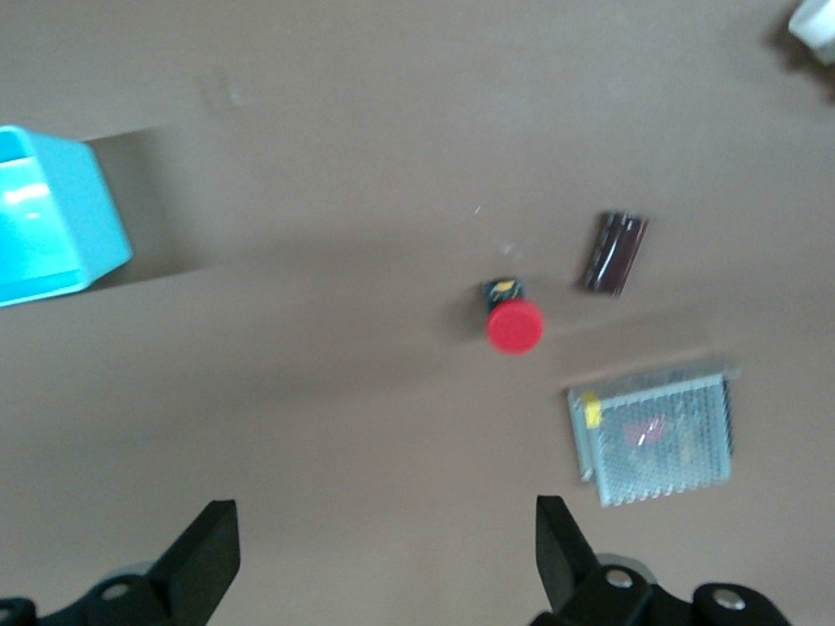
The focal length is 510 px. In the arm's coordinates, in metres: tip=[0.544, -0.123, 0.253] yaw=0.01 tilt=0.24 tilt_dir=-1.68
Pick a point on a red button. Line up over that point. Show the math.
Red button: at (514, 322)
Where the gripper would land: (417, 291)
Offset right in the image ≈ 0.068 m
Offset up in the image ≈ -0.003 m
Image right, in the arm's axes = (cos(yaw), sin(yaw)) = (cos(0.01), sin(0.01)) = (1.000, 0.010)
Image up, in the arm's axes = (-sin(yaw), cos(yaw)) = (-0.010, 1.000)
Move = offset right × image right + offset up × image up = 0.068 × (1.000, 0.010) + (-0.003) × (-0.010, 1.000) = (0.068, -0.002) m
Target = tip + move = (0.544, -0.123) + (0.068, -0.002) = (0.612, -0.125) m
Length of the move = √(0.068² + (-0.002)²) = 0.068 m
Already lined up (within 0.02 m)? 0.068 ≥ 0.02, so no
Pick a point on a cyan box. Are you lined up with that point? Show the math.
Cyan box: at (47, 244)
Where the gripper would land: (417, 291)
Offset right in the image ≈ -0.299 m
Offset up in the image ≈ 0.045 m
Image right, in the arm's axes = (cos(yaw), sin(yaw)) = (cos(0.01), sin(0.01)) = (1.000, 0.010)
Image up, in the arm's axes = (-sin(yaw), cos(yaw)) = (-0.010, 1.000)
Move = offset right × image right + offset up × image up = -0.299 × (1.000, 0.010) + 0.045 × (-0.010, 1.000) = (-0.299, 0.042) m
Target = tip + move = (0.544, -0.123) + (-0.299, 0.042) = (0.245, -0.081) m
Length of the move = √((-0.299)² + 0.042²) = 0.302 m
Lined up (within 0.02 m)? 0.302 ≥ 0.02, so no
